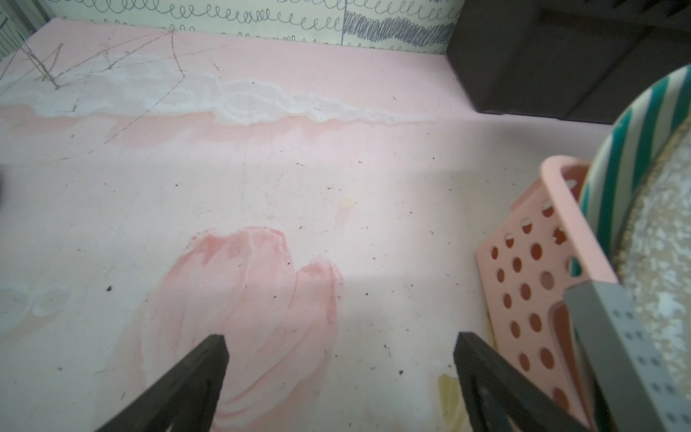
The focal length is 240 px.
the surface at column 317, row 118 depth: 23.8 cm
further back: the surface at column 281, row 359 or the surface at column 423, row 189: The surface at column 423, row 189
d(the surface at column 343, row 62, the surface at column 423, row 189): 19.7 cm
estimated depth of the surface at column 510, row 412: 7.0 cm
